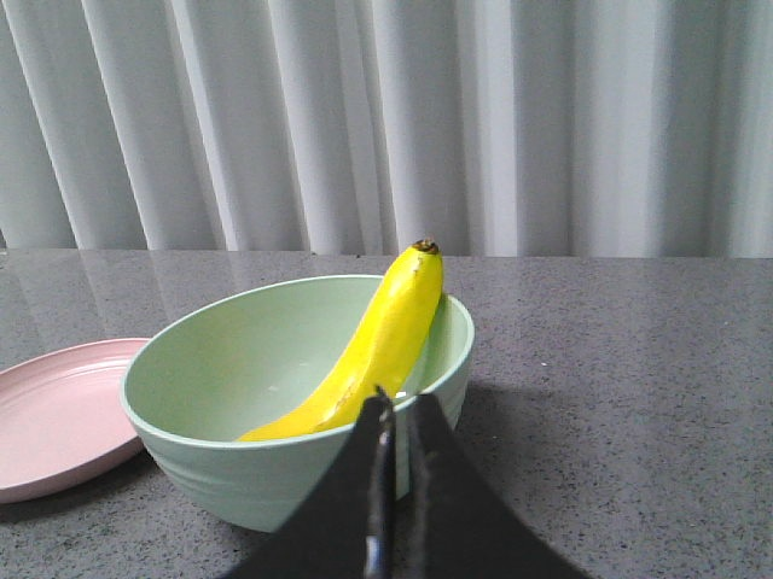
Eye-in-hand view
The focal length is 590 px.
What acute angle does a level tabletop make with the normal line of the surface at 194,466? 11 deg
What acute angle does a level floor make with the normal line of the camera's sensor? 22 deg
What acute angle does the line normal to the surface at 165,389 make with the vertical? 72 deg
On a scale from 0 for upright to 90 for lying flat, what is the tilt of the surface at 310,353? 28 deg
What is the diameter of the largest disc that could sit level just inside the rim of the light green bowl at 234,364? 7.5 inches
